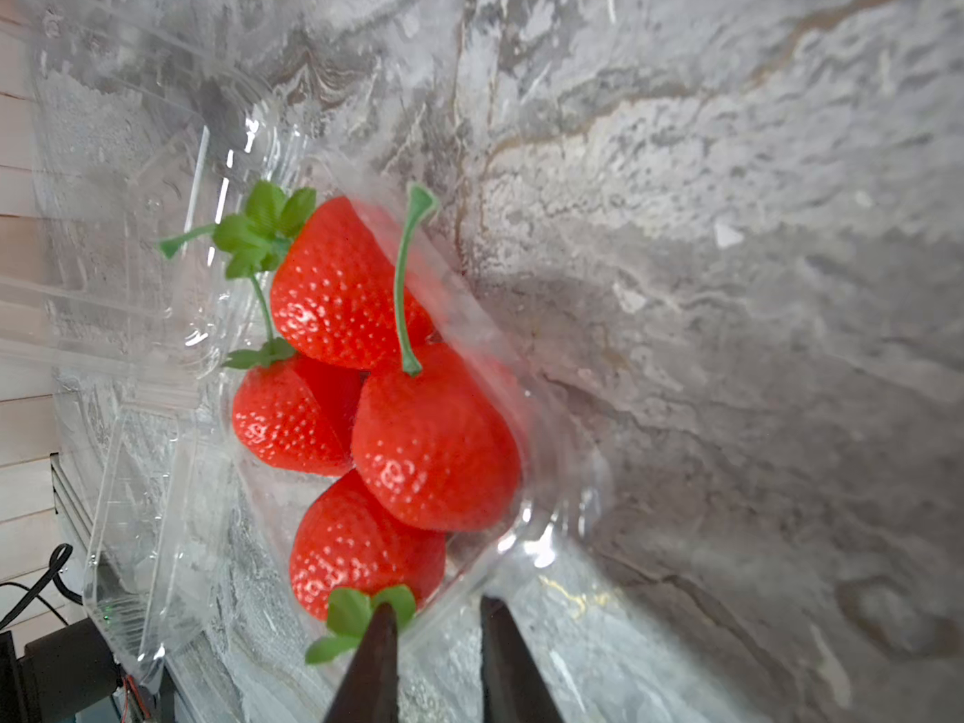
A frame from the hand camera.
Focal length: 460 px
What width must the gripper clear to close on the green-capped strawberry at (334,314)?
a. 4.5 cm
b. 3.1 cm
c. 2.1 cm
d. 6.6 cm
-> b
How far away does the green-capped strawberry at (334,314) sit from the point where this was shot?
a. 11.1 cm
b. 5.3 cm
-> a
